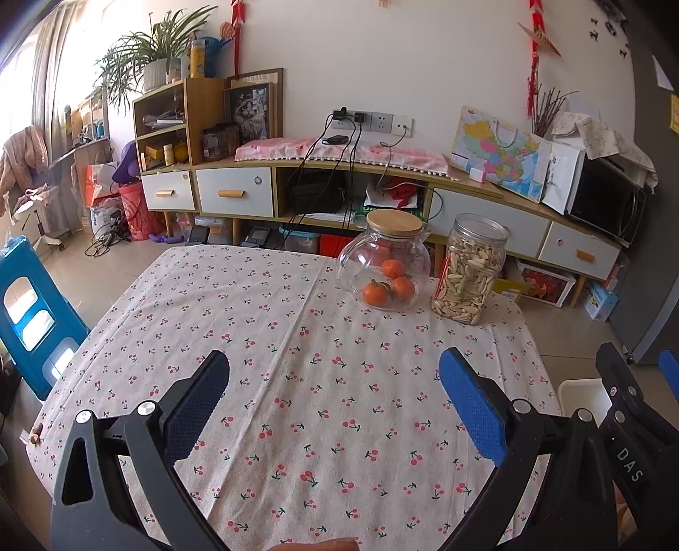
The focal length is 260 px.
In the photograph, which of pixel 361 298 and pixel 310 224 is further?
pixel 310 224

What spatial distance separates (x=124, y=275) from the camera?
996 millimetres

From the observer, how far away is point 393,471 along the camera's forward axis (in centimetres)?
20.6

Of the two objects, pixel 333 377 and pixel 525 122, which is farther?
pixel 525 122

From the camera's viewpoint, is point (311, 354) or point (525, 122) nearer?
point (311, 354)

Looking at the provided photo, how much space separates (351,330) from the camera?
36.4cm

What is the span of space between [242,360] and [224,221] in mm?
922

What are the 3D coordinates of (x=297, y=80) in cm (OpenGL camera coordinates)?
(-15.8, 86.8, -88.5)

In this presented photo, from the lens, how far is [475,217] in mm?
346

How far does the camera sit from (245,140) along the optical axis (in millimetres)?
1070

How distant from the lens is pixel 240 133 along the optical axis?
1050 mm

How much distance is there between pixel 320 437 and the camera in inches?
9.38

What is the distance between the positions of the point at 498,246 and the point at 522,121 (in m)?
0.934

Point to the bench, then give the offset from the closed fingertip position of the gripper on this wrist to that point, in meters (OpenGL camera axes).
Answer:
(297,339), offset (-0.049, -0.044, -0.211)

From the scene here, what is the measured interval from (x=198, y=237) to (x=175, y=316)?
785 mm

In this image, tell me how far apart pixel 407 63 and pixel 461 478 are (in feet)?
4.027

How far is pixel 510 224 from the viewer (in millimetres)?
758

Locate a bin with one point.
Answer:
[582,390]

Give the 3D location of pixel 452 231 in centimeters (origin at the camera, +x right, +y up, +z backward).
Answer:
(16.9, 7.0, -34.3)
